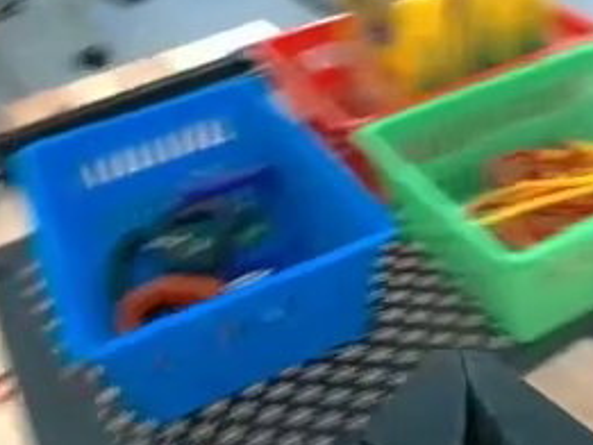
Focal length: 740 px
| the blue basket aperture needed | 11.3 cm |
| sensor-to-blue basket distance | 34.5 cm |
